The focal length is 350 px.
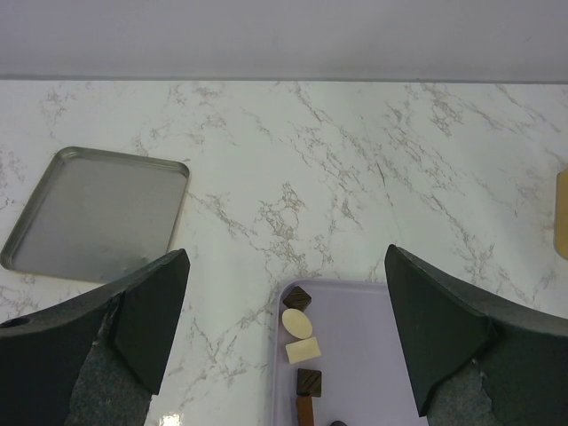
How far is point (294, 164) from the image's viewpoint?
0.53 metres

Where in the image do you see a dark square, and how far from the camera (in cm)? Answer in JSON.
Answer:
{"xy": [296, 297], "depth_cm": 41.4}

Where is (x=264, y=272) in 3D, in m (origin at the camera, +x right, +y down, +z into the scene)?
(-0.032, 0.075, 0.442)

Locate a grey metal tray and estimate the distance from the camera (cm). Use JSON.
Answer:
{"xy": [98, 213], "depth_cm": 45.3}

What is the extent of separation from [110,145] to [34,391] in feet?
1.69

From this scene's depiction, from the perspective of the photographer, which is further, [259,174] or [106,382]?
[259,174]

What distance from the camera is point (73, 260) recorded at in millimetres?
418

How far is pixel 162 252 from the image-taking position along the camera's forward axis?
43.7 centimetres

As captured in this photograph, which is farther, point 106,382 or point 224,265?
point 224,265

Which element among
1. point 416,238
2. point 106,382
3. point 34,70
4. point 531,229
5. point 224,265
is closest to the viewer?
point 106,382

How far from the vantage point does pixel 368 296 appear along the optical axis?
1.445ft

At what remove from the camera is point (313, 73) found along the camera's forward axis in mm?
649

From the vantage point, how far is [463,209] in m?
0.53

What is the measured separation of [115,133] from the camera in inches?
20.44

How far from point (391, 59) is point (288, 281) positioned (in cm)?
47.3

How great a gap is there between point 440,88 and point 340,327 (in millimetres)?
515

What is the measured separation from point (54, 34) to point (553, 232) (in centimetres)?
82.5

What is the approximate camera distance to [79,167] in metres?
0.48

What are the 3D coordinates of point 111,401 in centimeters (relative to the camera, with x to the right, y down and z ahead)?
(-4.4, 4.7, 8.5)

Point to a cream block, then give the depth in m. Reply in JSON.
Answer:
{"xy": [303, 350], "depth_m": 0.384}
